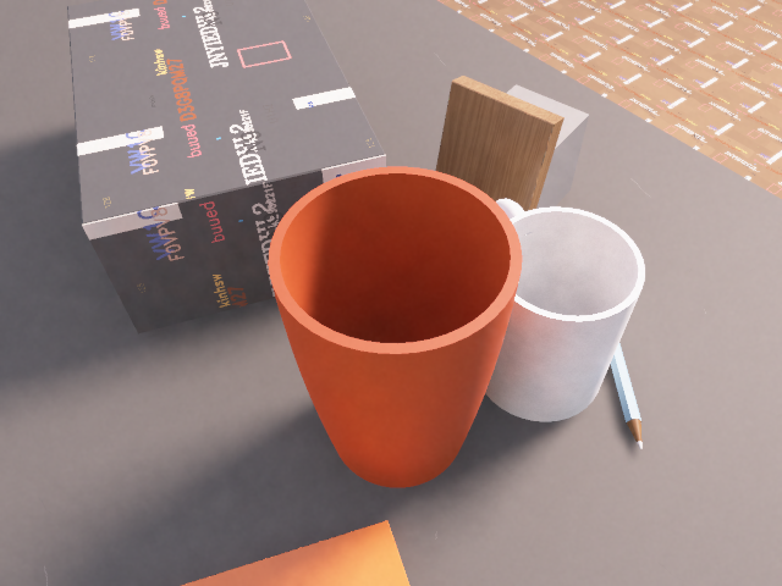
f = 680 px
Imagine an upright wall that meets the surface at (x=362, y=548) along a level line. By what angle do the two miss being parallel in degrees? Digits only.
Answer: 77
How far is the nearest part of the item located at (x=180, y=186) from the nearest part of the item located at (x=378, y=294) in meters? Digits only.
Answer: 0.060
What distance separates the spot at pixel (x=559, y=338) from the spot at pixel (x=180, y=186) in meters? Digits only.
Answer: 0.199
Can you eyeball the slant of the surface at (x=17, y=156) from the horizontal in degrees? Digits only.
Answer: 0
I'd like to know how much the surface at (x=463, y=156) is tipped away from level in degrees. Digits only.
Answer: 78
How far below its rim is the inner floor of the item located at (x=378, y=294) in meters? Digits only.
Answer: 0.130
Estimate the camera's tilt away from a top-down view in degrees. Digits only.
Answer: 39
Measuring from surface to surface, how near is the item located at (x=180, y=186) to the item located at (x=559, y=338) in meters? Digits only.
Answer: 0.056
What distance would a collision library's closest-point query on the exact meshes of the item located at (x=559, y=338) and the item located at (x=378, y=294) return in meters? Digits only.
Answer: 0.006
